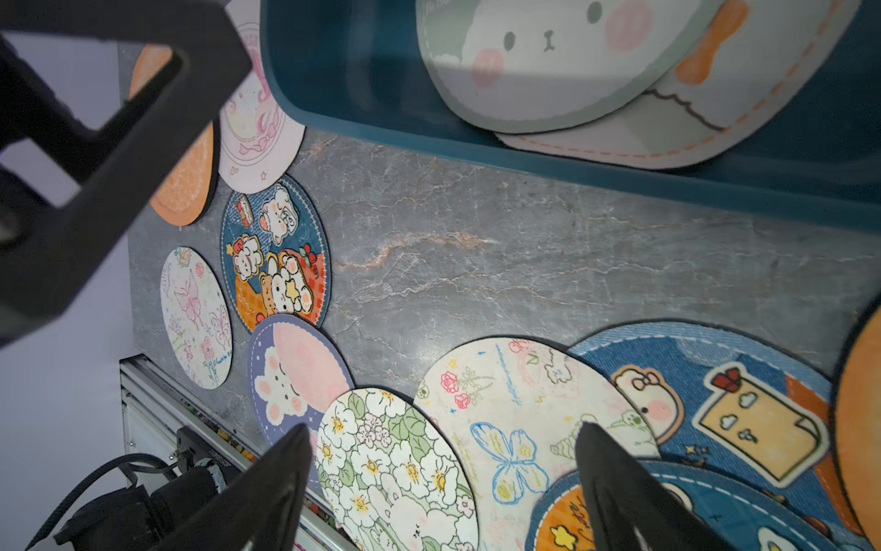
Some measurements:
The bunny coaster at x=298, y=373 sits 27.9 cm from the gripper's fingertips.
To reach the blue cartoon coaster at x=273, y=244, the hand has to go left.
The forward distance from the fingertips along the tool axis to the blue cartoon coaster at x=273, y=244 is 23.3 cm.
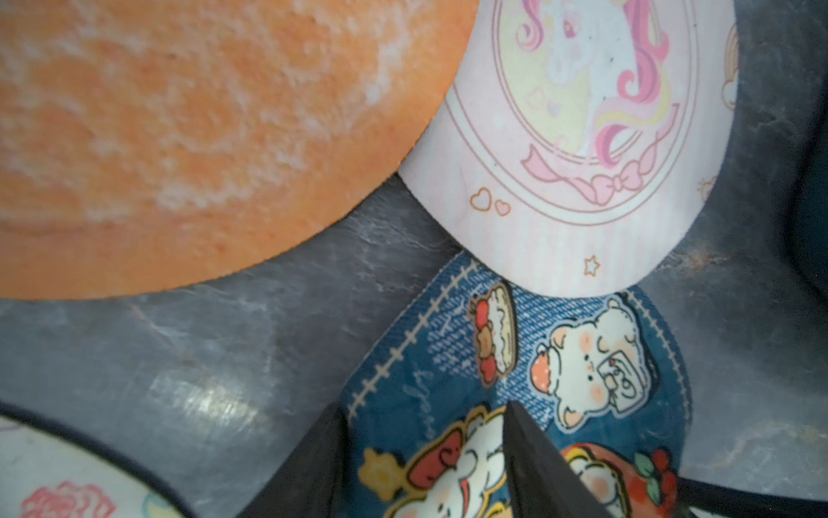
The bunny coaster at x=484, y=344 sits 3.2 cm from the gripper's fingertips.
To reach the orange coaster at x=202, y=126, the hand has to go left.
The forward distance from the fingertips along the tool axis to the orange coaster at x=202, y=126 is 2.2 cm.
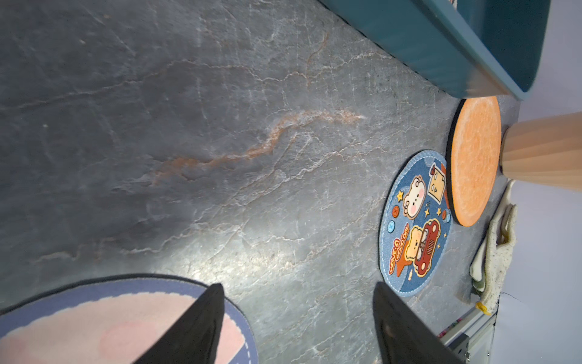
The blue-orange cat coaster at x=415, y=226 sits 23.0 cm from the gripper's fingertips.
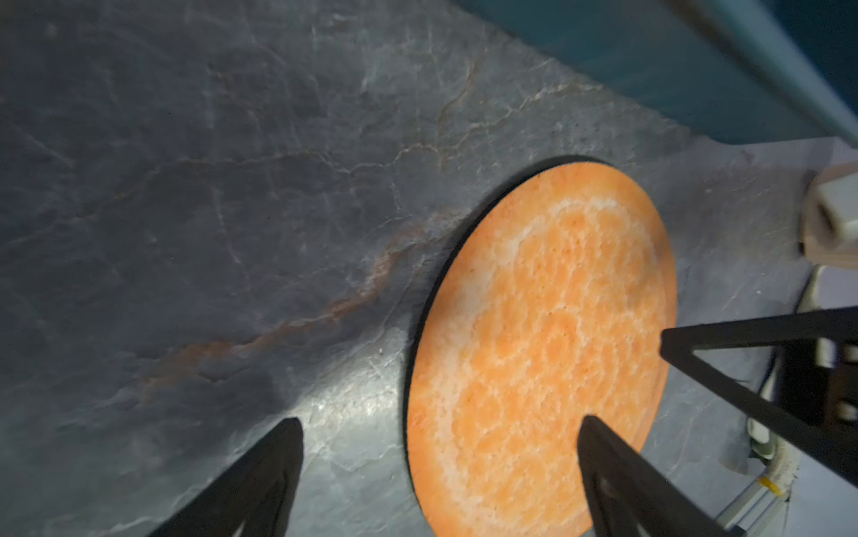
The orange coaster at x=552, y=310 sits 9.3 cm from the gripper's fingertips.
